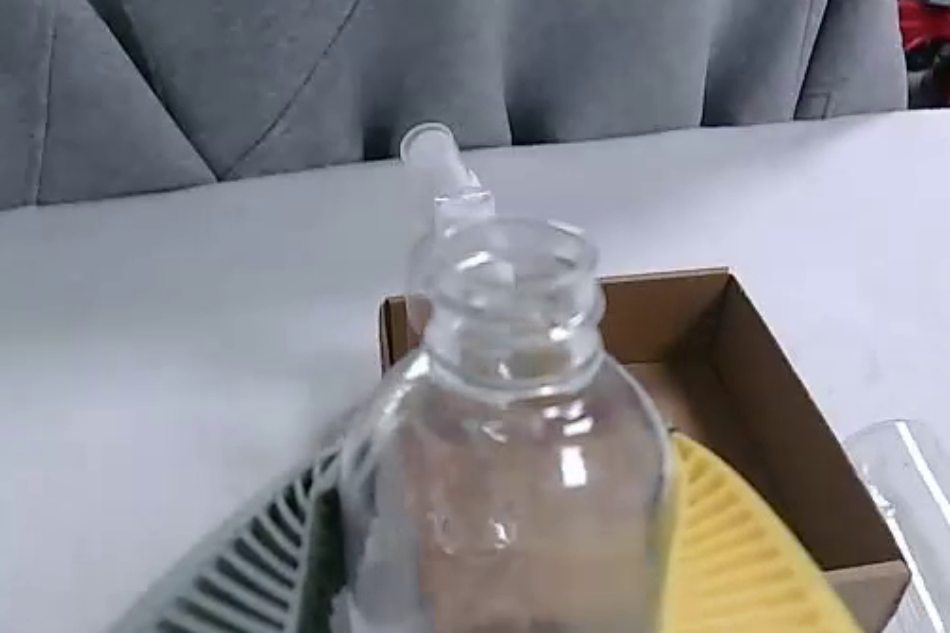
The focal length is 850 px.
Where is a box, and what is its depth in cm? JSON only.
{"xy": [688, 335], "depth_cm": 37.7}
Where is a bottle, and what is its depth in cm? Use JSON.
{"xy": [505, 479], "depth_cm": 9.8}
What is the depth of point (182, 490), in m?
0.338
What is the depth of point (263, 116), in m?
0.490
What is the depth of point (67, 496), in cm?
33.9
